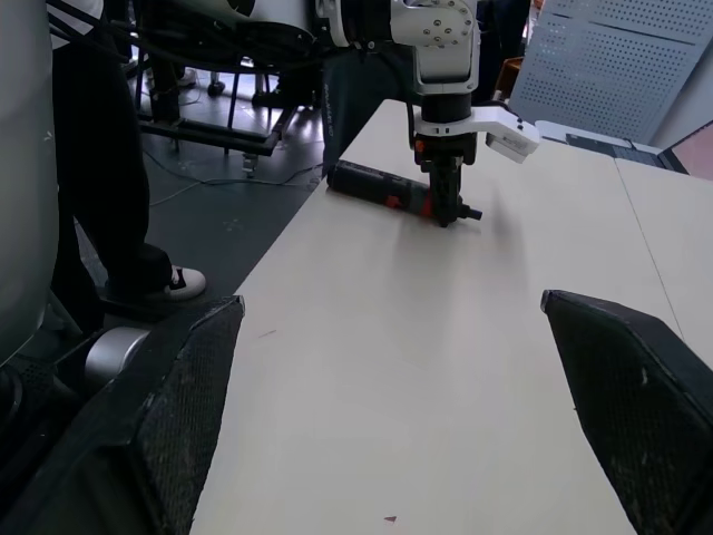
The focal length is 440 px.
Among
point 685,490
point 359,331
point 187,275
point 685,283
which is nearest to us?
point 685,490

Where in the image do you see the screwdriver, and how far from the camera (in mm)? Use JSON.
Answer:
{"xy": [379, 190], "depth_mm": 466}

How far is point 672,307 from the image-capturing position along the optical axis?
1.381 feet

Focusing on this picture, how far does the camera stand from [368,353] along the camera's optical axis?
1.044ft

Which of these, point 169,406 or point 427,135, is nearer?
point 169,406

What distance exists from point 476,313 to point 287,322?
0.515ft

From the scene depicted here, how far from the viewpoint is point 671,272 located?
1.534 ft

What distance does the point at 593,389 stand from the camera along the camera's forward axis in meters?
0.082

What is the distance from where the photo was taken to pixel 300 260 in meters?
0.388

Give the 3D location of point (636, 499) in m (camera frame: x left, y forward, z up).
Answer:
(-0.045, 0.070, -0.036)

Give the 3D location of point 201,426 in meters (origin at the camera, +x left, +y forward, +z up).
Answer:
(0.026, 0.076, -0.027)

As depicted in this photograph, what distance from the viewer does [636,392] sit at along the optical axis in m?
0.070

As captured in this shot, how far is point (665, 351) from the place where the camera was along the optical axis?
0.068m

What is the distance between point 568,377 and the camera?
0.305 ft

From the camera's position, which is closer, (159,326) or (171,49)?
(159,326)

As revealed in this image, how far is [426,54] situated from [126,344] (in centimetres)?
35.8

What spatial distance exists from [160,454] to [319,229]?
0.371 metres
